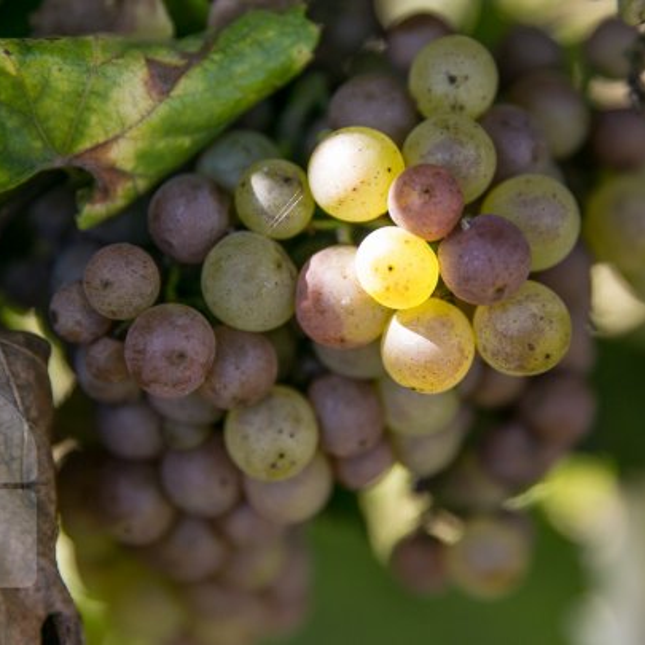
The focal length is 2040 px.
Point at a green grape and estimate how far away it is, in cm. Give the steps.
Location: (249, 282)
Edges: (223, 238), (276, 325)
Size in the image = √((276 - 223)² + (325 - 238)²) = 102 px
True size ≈ 1.6 cm
Depth = focal length × true size / size in the image = 2040 × 1.6 / 102 = 32.0 cm
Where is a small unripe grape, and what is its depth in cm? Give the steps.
Location: (523, 332)
Edges: (478, 349), (567, 312)
Size in the image = √((567 - 478)² + (349 - 312)²) = 96 px
True size ≈ 1.5 cm
Depth = focal length × true size / size in the image = 2040 × 1.5 / 96 = 31.9 cm
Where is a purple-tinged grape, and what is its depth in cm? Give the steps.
Location: (484, 260)
Edges: (445, 282), (524, 238)
Size in the image = √((524 - 445)² + (282 - 238)²) = 90 px
True size ≈ 1.3 cm
Depth = focal length × true size / size in the image = 2040 × 1.3 / 90 = 29.5 cm
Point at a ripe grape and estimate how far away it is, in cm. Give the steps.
Location: (336, 301)
Edges: (314, 254), (359, 346)
Size in the image = √((359 - 314)² + (346 - 254)²) = 102 px
True size ≈ 1.6 cm
Depth = focal length × true size / size in the image = 2040 × 1.6 / 102 = 32.0 cm
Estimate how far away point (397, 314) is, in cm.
31.1
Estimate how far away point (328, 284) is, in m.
0.309
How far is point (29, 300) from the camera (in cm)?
35.9
